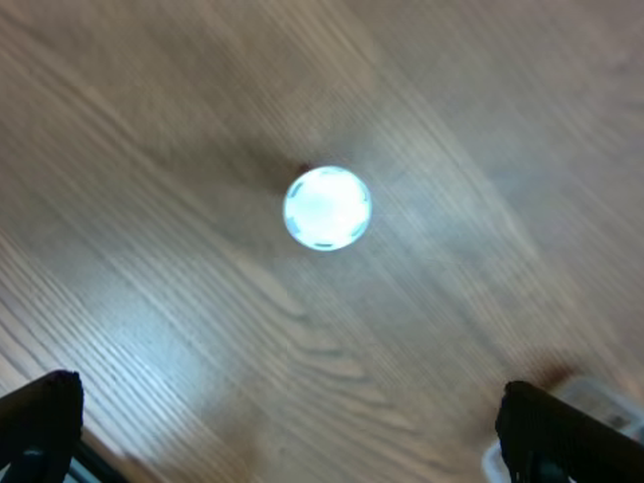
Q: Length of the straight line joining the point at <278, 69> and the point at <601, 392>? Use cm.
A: 34.8 centimetres.
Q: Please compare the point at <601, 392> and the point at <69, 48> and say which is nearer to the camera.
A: The point at <69, 48>.
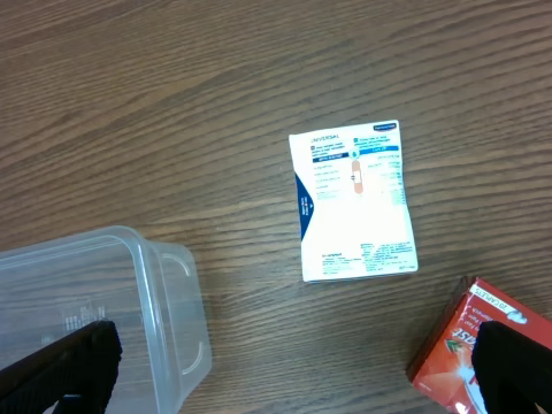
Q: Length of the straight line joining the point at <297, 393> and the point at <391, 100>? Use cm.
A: 24.8 centimetres.
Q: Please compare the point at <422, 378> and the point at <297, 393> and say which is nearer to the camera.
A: The point at <422, 378>.
